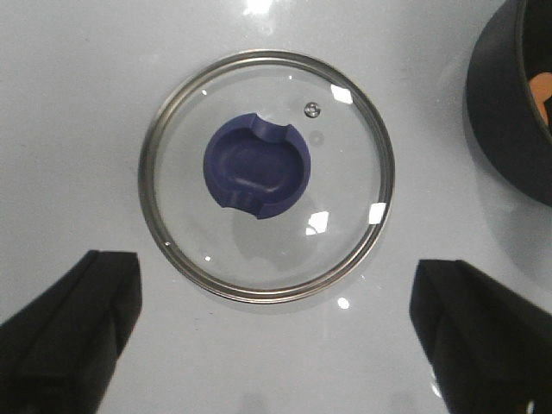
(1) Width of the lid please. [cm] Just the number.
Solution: 17.3
